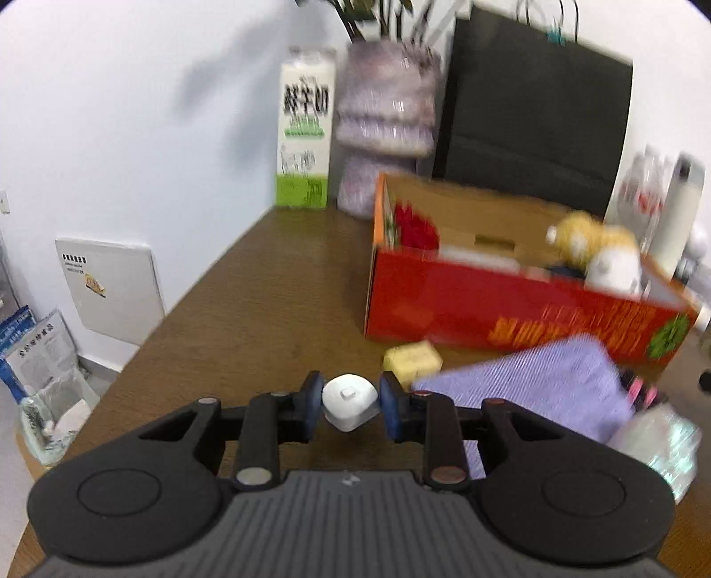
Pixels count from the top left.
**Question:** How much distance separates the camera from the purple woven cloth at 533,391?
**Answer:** 16.4 centimeters.

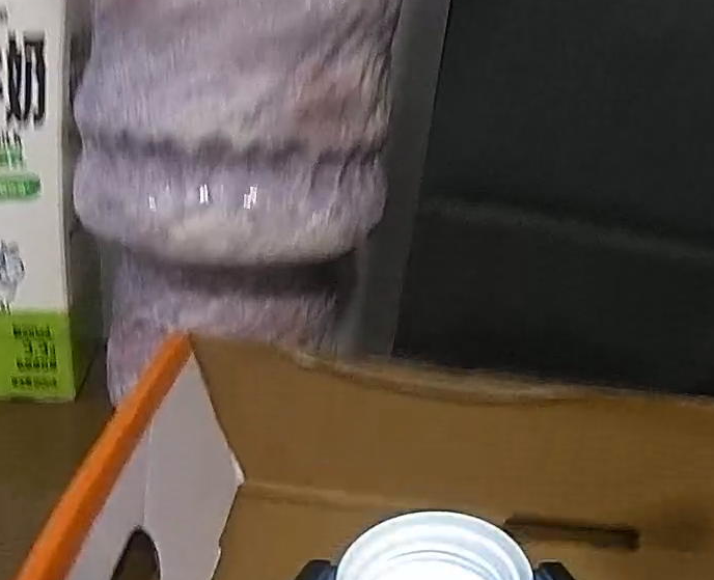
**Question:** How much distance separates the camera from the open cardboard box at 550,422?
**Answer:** 28.5 centimeters.

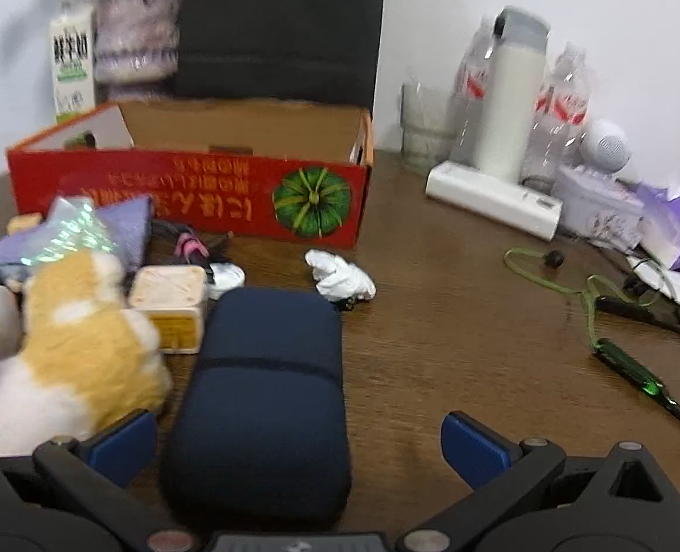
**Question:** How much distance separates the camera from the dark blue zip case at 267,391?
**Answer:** 17.4 centimeters.

